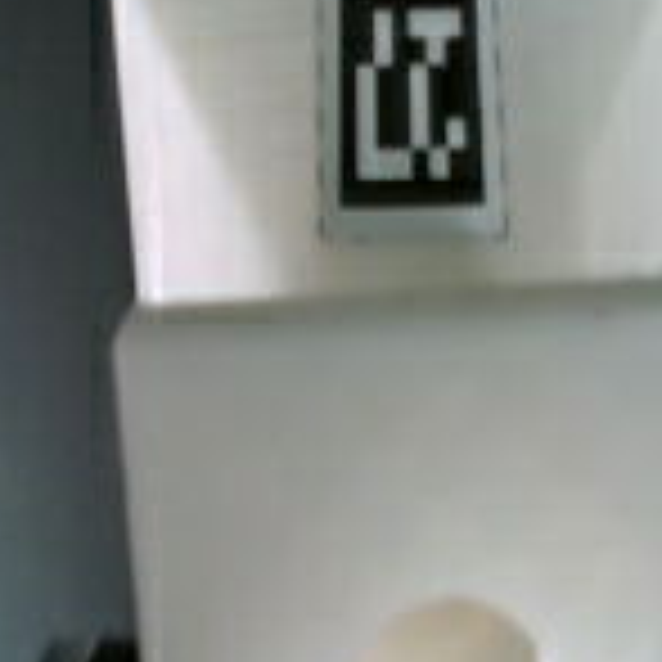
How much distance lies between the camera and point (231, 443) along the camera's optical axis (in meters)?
0.066

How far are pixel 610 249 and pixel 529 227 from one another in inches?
0.50

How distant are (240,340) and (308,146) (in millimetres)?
30

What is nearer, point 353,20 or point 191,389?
point 191,389

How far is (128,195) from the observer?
0.124 metres

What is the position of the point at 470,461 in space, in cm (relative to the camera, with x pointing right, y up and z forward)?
(1.3, -0.7, 6.5)

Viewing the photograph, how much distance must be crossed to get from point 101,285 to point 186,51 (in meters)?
0.044

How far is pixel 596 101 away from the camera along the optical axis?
0.301ft

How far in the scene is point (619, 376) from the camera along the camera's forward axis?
0.063 m

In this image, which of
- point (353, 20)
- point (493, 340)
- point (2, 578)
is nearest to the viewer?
point (493, 340)

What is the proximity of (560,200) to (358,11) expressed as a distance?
3.0 centimetres

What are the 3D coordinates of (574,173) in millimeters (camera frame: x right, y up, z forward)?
(32, 12, 92)

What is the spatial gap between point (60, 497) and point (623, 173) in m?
0.103

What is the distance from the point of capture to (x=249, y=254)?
0.094m

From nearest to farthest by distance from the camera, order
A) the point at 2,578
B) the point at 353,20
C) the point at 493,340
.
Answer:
the point at 493,340
the point at 353,20
the point at 2,578

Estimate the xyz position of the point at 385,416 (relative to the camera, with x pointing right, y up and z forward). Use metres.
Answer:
(0.005, -0.004, 0.065)

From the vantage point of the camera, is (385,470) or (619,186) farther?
(619,186)

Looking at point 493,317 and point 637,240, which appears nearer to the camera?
point 493,317

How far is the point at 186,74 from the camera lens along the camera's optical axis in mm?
93

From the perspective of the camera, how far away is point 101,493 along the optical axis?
135 mm

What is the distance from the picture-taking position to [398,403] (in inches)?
2.54

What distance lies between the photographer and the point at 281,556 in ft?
0.223
